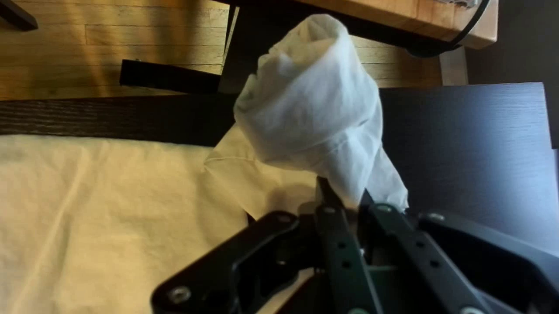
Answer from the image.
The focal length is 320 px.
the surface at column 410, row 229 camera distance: 11 cm
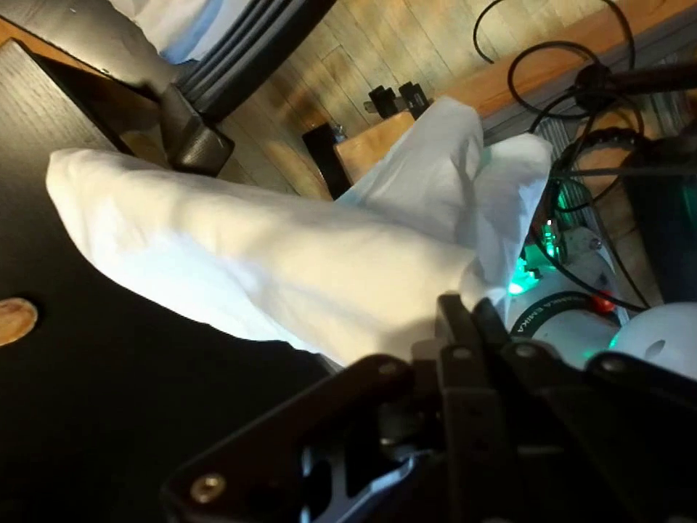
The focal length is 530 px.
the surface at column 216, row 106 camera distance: 40 cm
